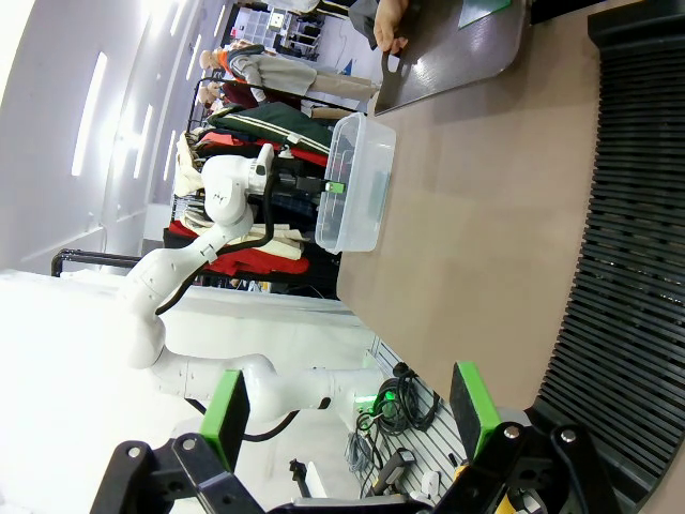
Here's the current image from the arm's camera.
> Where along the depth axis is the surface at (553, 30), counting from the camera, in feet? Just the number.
1.3
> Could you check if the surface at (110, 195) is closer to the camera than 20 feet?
yes
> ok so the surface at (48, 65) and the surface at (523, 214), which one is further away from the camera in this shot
surface at (48, 65)
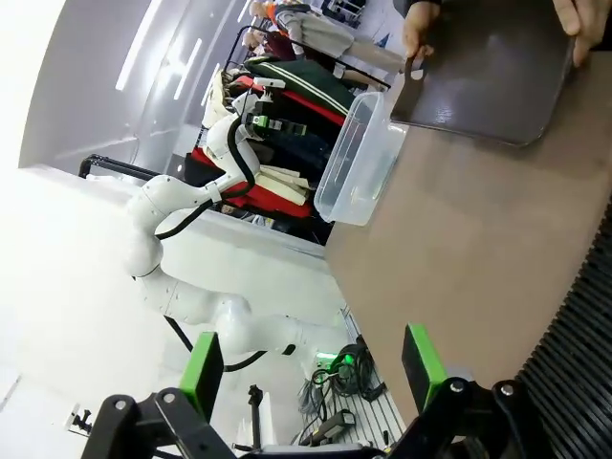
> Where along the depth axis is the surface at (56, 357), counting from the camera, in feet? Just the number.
6.5
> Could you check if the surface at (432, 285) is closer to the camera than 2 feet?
yes
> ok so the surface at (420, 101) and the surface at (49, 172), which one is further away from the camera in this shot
surface at (49, 172)
